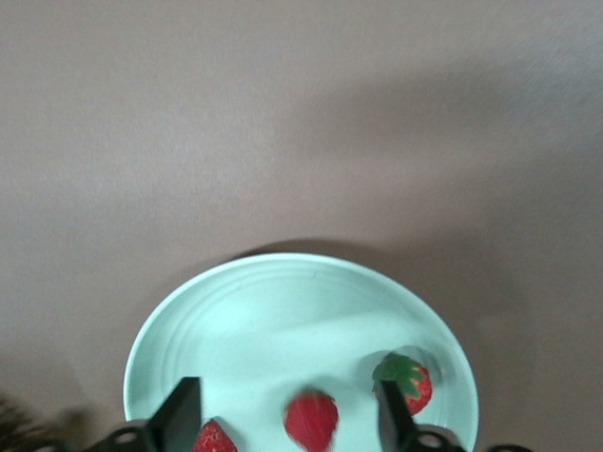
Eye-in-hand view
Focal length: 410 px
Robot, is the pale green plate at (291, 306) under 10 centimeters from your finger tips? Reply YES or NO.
YES
